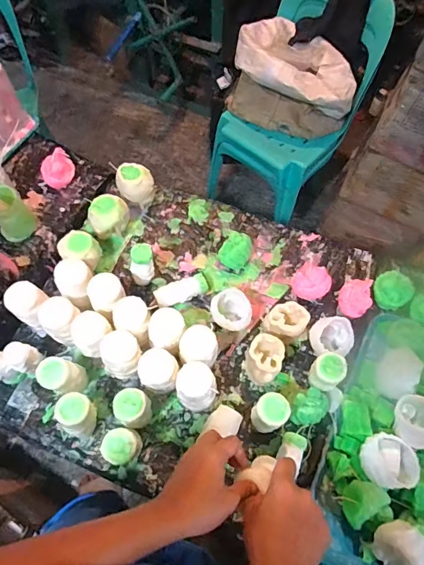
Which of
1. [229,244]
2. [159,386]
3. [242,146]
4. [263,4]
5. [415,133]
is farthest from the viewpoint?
[263,4]

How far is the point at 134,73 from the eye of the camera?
189.0cm

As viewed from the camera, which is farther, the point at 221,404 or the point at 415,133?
the point at 415,133

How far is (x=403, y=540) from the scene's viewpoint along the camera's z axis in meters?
0.588

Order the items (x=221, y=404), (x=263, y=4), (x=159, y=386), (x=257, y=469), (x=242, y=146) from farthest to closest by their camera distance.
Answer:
(x=263, y=4), (x=242, y=146), (x=221, y=404), (x=159, y=386), (x=257, y=469)

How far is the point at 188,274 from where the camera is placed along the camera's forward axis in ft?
2.752

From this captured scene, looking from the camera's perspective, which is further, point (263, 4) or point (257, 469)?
point (263, 4)

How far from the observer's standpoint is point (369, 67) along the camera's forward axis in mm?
1214

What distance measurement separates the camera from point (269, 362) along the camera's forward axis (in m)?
0.701

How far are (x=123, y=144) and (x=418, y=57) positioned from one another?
1.218 meters

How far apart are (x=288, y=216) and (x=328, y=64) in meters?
0.470

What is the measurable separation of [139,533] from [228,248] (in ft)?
1.695

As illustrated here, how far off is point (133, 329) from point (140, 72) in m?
1.579

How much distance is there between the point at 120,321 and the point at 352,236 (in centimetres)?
110.9

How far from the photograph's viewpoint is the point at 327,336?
77.2 cm

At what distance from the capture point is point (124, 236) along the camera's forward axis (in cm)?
86.4

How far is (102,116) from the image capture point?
1.871 m

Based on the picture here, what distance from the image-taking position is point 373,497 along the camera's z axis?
2.030 feet

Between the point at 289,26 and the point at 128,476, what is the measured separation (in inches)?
51.04

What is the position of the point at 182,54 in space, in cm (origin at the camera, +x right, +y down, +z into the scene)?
(-12.2, -93.3, 169.2)

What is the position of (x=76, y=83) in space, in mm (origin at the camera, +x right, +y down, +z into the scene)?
(-652, -959, 1989)

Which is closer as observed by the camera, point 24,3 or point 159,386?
point 159,386

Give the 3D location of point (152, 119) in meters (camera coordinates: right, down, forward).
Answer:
(-0.272, -0.747, 1.888)
